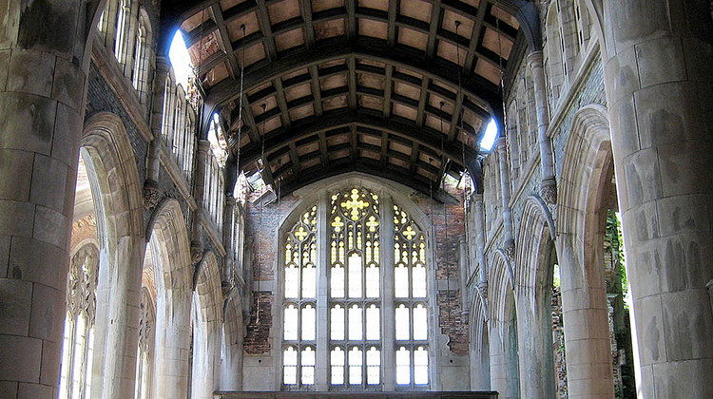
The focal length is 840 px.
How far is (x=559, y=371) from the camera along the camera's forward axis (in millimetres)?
22453

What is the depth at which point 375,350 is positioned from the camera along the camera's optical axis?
29172mm

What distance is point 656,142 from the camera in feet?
29.0

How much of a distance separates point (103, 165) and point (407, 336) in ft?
54.3

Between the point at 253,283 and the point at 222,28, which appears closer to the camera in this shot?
the point at 222,28

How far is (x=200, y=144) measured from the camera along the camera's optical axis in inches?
845

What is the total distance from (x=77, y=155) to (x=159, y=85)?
7.74 m

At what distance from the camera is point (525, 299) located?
758 inches

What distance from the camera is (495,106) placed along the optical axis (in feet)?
71.8

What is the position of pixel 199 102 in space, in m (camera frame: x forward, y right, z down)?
(21.70, -4.07, -2.52)

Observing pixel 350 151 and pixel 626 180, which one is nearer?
pixel 626 180

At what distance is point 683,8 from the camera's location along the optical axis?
30.1 ft

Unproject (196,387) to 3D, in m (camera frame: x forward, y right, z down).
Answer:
(23.41, -4.47, 5.24)

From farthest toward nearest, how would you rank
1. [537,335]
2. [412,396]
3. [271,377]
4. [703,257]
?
[271,377] > [412,396] > [537,335] > [703,257]

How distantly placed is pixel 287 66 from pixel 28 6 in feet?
42.5

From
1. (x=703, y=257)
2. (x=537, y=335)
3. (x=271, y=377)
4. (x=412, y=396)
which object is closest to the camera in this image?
(x=703, y=257)

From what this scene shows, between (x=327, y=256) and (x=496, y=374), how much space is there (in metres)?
8.40

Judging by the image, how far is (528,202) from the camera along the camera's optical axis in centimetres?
1831

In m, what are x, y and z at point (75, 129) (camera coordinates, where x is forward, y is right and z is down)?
(9.77, -3.27, -0.81)

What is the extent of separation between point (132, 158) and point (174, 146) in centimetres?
396

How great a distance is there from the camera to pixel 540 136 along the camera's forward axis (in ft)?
55.3

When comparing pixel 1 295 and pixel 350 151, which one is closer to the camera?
pixel 1 295

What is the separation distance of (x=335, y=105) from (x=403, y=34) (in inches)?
208
